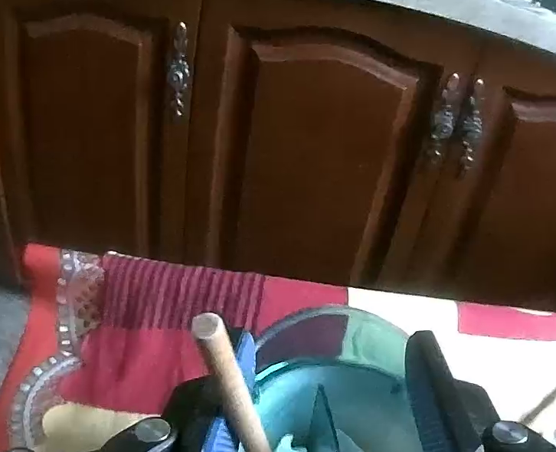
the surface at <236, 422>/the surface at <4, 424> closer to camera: The surface at <236, 422>
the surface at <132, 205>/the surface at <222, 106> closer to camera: The surface at <222, 106>
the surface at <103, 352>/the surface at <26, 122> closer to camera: The surface at <103, 352>
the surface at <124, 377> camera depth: 13.2 inches
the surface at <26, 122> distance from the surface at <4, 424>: 24.4 inches
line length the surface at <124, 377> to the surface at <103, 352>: 1.2 inches
